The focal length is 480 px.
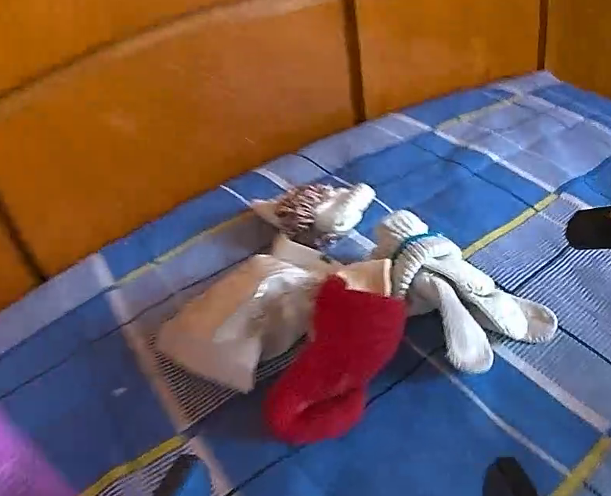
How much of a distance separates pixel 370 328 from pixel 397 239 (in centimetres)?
6.6

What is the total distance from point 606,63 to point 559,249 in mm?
743

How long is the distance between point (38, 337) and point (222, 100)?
263 mm

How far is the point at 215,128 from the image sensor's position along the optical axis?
0.446m

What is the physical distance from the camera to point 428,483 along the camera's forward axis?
201 mm

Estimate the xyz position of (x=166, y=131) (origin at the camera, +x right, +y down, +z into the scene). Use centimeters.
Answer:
(-12.6, -11.0, 41.9)

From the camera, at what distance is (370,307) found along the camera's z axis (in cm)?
24.2

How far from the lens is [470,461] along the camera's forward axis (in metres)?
0.206

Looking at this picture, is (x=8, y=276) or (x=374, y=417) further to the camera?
(x=8, y=276)

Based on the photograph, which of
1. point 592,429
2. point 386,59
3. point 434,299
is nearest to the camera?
point 592,429

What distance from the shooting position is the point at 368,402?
0.244 meters

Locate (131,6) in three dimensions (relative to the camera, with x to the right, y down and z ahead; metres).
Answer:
(-0.145, -0.206, 0.346)

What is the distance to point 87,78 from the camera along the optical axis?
14.01 inches

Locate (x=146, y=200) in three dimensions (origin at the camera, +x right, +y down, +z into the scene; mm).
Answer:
(-149, -48, 437)

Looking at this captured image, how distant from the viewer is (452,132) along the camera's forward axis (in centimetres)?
46.9

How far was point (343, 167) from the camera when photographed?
436 mm

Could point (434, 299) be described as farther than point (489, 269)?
No

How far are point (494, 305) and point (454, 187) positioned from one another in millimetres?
158

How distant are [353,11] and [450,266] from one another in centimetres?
33.0

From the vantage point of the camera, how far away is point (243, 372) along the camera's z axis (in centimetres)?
24.1

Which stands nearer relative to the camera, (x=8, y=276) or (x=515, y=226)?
(x=515, y=226)

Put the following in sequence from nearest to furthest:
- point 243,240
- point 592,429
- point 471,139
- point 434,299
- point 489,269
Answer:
point 592,429, point 434,299, point 489,269, point 243,240, point 471,139

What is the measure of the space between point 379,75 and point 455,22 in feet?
0.455
